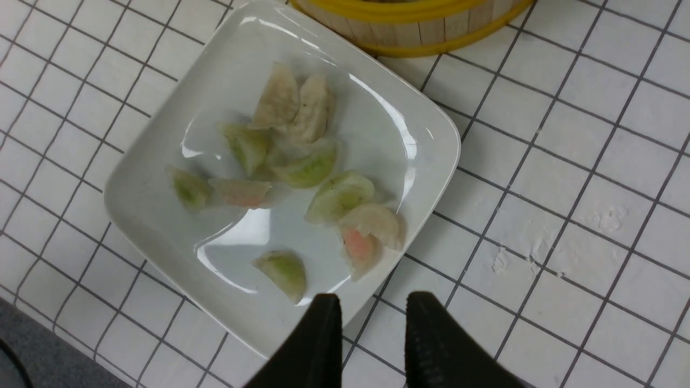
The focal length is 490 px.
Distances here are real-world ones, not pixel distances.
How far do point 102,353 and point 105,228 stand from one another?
0.109 m

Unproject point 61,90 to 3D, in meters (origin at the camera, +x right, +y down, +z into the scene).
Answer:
(-0.284, -0.109, 0.475)

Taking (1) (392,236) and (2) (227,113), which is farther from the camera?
(2) (227,113)

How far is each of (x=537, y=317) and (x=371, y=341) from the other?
12.5cm

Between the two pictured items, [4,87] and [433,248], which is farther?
[4,87]

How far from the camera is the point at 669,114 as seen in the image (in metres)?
0.361

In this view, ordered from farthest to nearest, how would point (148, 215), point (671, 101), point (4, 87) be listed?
point (4, 87)
point (148, 215)
point (671, 101)

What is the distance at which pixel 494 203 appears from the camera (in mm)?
377

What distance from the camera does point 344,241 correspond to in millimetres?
377

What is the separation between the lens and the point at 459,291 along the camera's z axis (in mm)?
373

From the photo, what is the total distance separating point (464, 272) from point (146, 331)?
272mm

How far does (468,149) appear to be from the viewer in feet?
1.268

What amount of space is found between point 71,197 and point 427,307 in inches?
17.61

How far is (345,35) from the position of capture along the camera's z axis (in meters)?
0.395

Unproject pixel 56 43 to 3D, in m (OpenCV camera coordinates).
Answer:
(-0.296, -0.158, 0.486)

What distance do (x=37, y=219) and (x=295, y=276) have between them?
0.262 metres

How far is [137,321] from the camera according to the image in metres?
0.423

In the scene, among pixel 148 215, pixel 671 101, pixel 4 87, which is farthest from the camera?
pixel 4 87

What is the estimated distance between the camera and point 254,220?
0.407m

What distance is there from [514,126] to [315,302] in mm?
313

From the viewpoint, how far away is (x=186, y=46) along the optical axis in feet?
1.484

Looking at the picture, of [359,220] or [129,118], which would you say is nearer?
[359,220]

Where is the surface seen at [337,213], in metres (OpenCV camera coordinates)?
(-0.014, 0.008, 0.383)
